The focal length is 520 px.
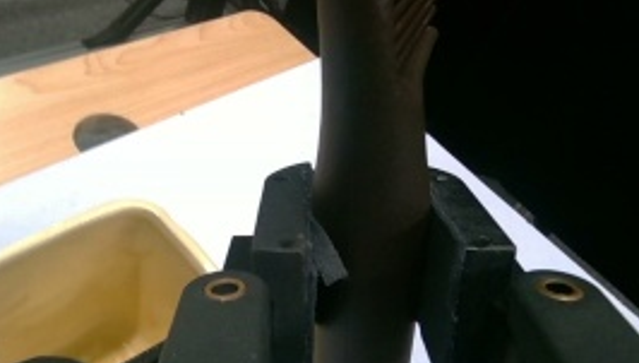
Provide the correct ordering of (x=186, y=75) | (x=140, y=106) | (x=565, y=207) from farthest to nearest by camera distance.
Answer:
(x=565, y=207)
(x=186, y=75)
(x=140, y=106)

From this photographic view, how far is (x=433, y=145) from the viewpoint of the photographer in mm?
497

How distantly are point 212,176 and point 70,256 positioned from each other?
180 millimetres

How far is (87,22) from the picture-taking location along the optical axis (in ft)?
4.751

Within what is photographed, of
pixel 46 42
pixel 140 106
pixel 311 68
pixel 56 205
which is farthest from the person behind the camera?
pixel 46 42

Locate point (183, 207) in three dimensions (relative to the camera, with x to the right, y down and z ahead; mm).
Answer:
(-90, 18, 343)

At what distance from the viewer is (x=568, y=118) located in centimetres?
98.7

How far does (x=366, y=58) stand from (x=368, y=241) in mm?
30

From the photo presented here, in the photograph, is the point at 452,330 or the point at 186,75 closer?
the point at 452,330

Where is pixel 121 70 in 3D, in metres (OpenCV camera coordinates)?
(-0.166, -0.092, 0.432)

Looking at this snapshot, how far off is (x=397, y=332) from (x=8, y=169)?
0.324 m

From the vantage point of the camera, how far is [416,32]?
8.3cm

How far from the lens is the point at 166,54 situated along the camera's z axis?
0.470 m

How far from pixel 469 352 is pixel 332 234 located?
0.096ft

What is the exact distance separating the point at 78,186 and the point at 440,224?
291 mm

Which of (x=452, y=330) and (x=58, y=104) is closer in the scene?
(x=452, y=330)

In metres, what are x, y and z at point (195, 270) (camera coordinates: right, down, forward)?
(-0.047, 0.034, 0.196)

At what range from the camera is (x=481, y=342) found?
0.083 m

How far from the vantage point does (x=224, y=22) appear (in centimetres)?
53.6

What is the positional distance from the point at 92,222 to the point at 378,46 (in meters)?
0.151

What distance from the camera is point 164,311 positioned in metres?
0.233

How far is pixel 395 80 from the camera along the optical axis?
8.1 cm

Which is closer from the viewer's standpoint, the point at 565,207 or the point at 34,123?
the point at 34,123
